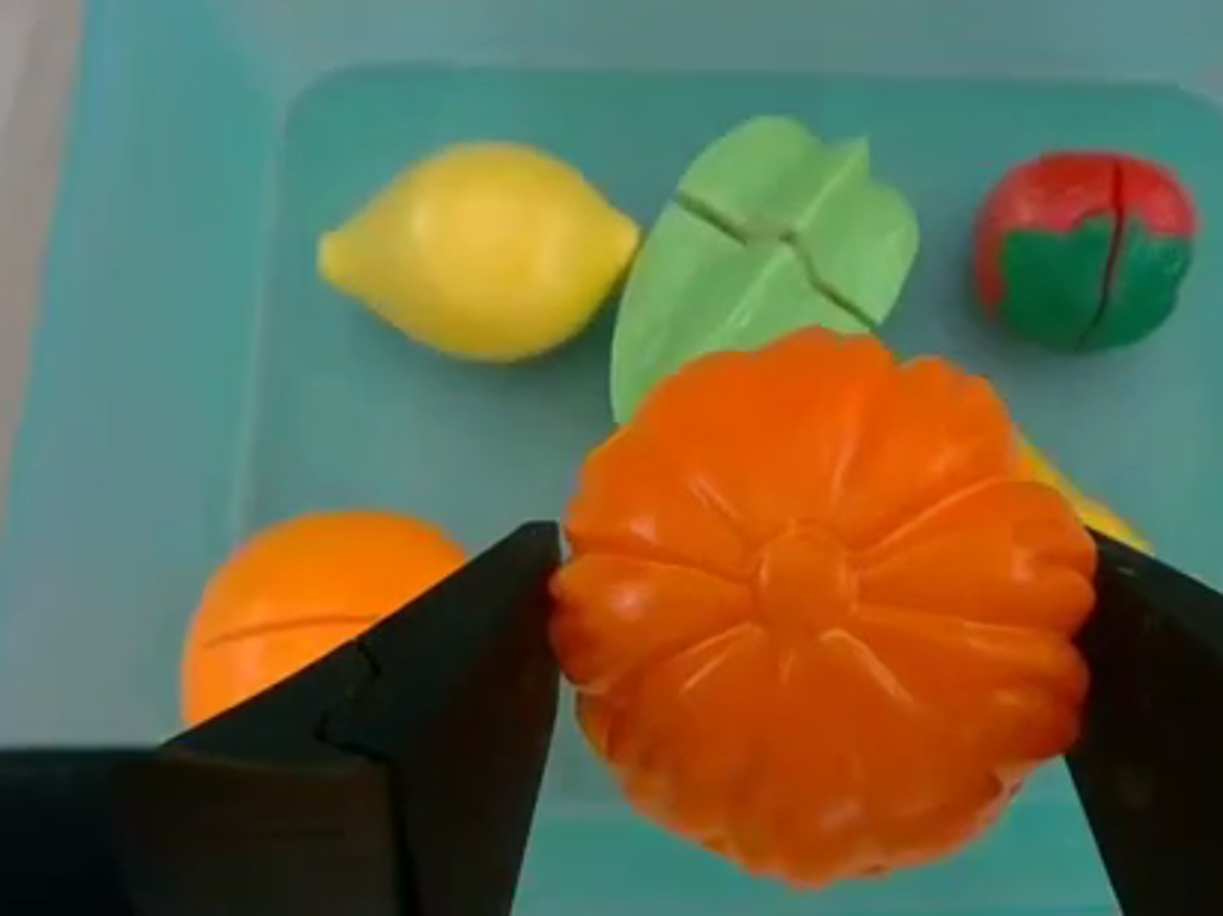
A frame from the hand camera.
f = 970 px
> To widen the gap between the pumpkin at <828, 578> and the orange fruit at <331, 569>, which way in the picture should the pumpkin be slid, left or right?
right
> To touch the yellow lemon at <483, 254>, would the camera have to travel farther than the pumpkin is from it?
yes
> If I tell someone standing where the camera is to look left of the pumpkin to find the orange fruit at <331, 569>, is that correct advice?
yes
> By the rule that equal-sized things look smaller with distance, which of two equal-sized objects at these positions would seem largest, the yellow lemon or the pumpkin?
the pumpkin
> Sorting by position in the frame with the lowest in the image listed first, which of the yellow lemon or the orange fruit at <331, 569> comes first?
the orange fruit
